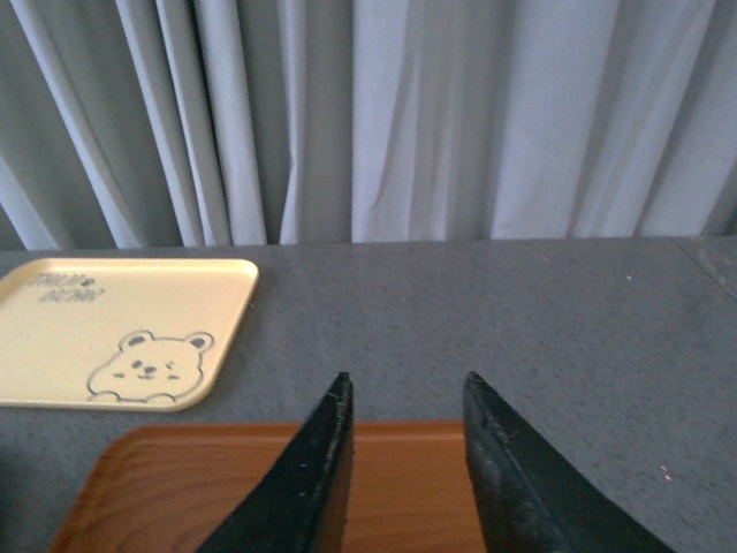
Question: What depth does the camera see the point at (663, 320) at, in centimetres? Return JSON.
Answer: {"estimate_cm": 46.1}

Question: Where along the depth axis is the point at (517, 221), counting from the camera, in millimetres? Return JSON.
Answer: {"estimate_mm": 575}

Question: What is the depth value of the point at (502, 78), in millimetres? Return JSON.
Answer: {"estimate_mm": 496}

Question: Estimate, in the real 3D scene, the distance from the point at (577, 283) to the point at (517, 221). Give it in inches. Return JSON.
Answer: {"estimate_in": 4.3}

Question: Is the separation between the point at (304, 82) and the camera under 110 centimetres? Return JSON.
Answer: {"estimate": true}

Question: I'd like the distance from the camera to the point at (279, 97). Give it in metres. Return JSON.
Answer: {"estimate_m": 0.507}

